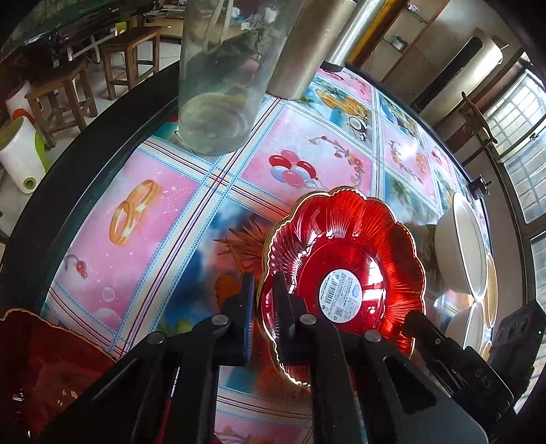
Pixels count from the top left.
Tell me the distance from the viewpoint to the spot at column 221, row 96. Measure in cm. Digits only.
11.7
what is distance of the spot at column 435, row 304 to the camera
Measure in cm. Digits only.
17.9
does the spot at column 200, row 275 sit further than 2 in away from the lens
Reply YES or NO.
YES
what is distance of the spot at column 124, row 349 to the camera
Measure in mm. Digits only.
95
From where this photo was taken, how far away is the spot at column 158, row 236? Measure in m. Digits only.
0.130
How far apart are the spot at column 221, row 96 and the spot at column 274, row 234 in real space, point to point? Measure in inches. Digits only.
3.8
